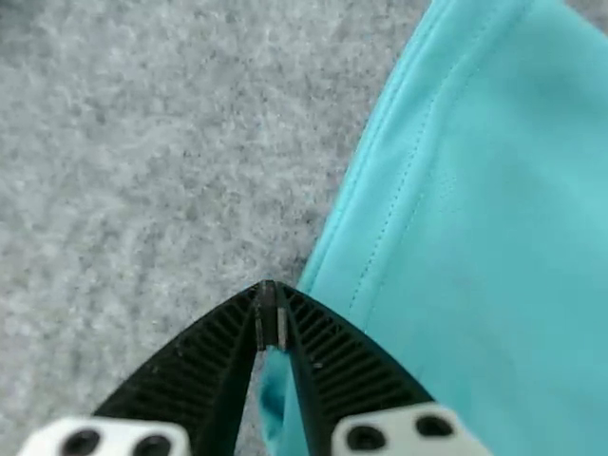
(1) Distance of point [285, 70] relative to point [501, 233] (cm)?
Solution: 7.8
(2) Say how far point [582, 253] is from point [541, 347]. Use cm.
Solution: 3.0
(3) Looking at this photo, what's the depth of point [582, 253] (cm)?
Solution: 12.6
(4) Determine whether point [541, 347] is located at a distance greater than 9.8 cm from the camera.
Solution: yes
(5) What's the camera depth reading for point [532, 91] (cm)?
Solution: 12.1
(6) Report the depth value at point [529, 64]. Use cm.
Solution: 12.0
